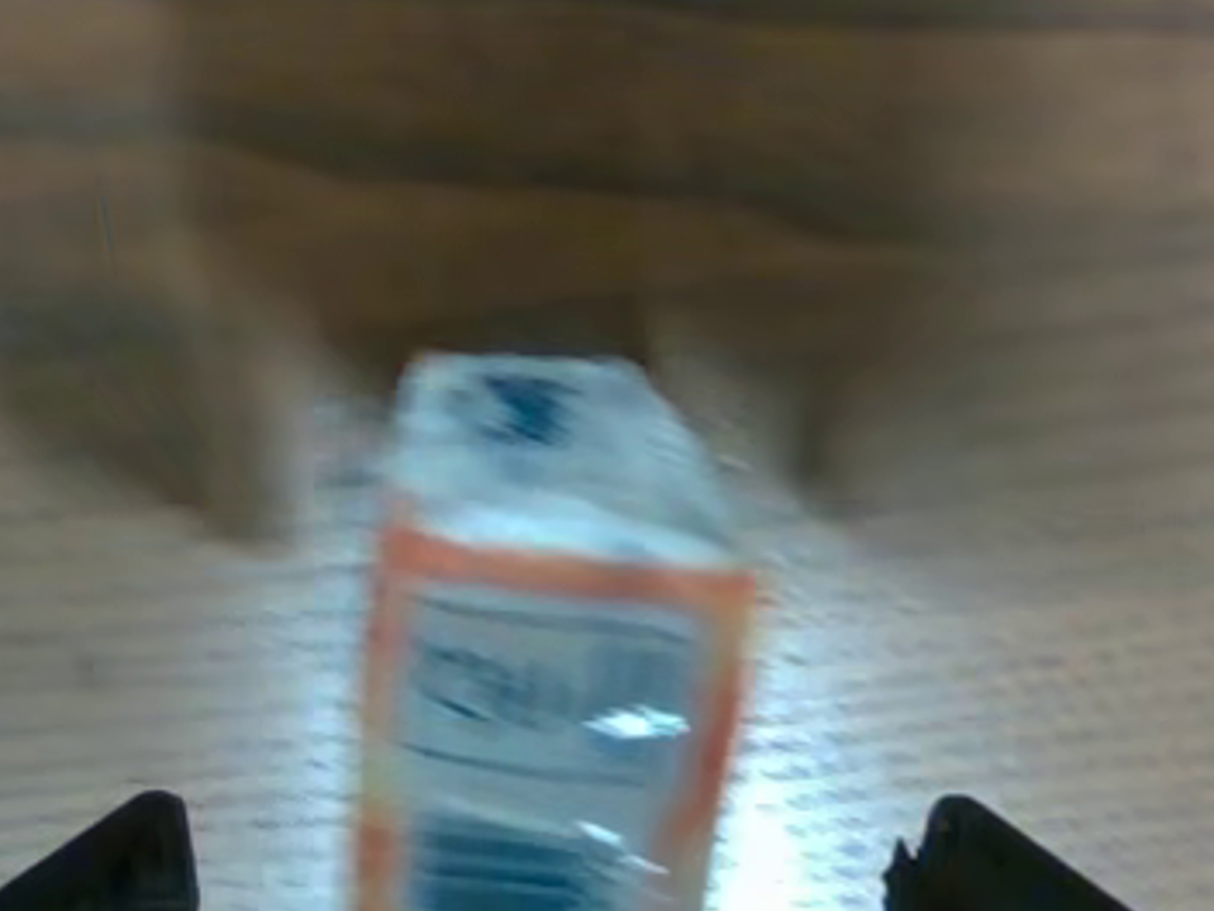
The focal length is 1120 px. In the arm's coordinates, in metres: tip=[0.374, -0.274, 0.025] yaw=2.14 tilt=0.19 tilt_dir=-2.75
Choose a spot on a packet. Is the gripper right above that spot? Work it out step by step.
Packet: pixel (560, 578)
Spot straight below the gripper: (526, 686)
Offset right in the picture: about 0.003 m
Offset up in the picture: about 0.024 m
Picture right, in the arm's axes = (cos(yaw), sin(yaw)) = (cos(2.14), sin(2.14)) = (-0.539, 0.842)
Picture up, in the arm's axes = (-sin(yaw), cos(yaw)) = (-0.842, -0.539)
Move = offset right * picture right + offset up * picture up = 0.003 * (-0.539, 0.842) + 0.024 * (-0.842, -0.539) = (-0.022, -0.010) m
New position = tip + move = (0.374, -0.274) + (-0.022, -0.010) = (0.352, -0.284) m
Distance to move = sqrt((-0.022)^2 + (-0.010)^2) = 0.024 m
Lined up (within 0.02 m)? 0.024 >= 0.02, so no
